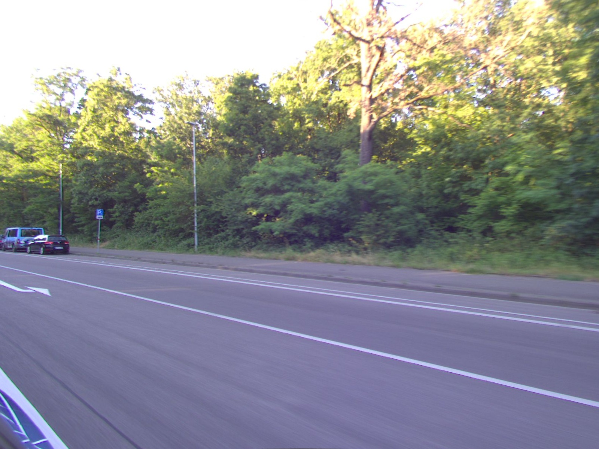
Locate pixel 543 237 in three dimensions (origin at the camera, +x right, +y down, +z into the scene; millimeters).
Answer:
(10133, 508, 15311)

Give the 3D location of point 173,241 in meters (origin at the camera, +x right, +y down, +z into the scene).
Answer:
(-9.82, 1.31, 29.24)

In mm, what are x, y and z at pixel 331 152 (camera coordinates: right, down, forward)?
(2444, -5427, 28837)

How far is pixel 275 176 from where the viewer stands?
2209 centimetres

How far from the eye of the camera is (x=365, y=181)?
1812 centimetres

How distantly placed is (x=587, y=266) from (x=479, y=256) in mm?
3351

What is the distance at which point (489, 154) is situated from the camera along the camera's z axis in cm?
2027

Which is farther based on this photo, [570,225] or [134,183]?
[134,183]

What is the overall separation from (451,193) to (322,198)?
748 centimetres

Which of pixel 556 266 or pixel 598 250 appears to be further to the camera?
pixel 598 250

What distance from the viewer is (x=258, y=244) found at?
22.7 metres

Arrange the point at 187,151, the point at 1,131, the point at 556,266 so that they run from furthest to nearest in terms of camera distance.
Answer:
the point at 1,131, the point at 187,151, the point at 556,266

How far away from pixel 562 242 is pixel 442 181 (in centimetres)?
809

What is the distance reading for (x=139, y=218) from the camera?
38.9 m

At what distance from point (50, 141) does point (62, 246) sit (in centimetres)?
1750

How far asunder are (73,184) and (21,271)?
28.2 m

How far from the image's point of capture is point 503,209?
17.4 meters

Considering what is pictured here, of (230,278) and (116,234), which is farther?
(116,234)

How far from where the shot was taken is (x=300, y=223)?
20.7 m

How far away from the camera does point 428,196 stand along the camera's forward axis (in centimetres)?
2578

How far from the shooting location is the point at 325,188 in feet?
75.8

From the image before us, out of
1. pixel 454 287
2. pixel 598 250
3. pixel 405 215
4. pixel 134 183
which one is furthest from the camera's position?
pixel 134 183

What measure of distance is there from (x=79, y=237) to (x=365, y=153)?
109ft
